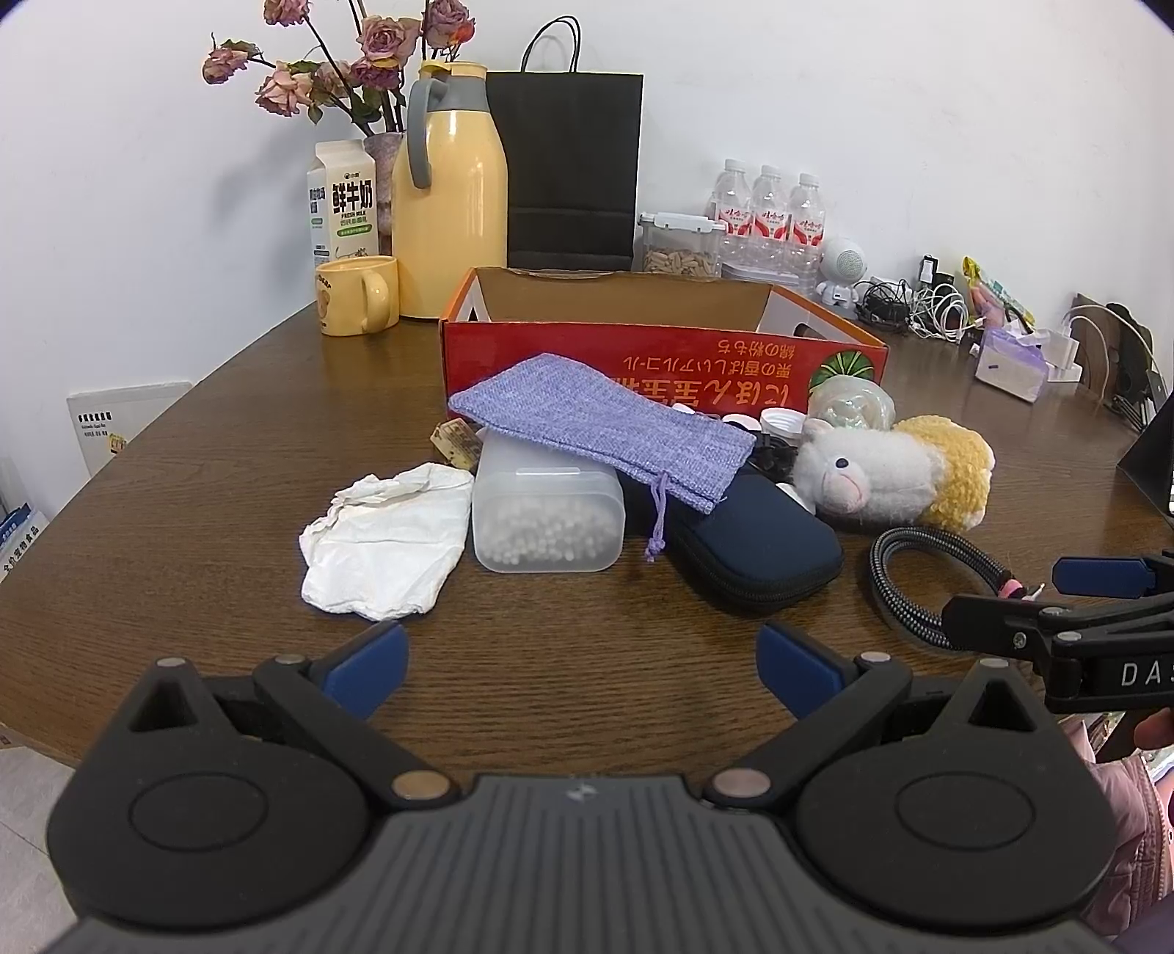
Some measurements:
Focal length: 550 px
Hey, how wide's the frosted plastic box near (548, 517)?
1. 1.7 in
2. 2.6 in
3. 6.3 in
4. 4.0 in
2
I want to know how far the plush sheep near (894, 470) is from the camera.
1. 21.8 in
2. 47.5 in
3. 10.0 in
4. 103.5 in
3
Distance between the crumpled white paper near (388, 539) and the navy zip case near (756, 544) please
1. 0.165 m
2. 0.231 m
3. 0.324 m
1
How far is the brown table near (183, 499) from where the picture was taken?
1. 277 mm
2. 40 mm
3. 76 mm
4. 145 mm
1
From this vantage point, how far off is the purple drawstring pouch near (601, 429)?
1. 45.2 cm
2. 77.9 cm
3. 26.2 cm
3
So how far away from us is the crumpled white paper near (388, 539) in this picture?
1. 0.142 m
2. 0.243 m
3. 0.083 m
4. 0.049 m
2
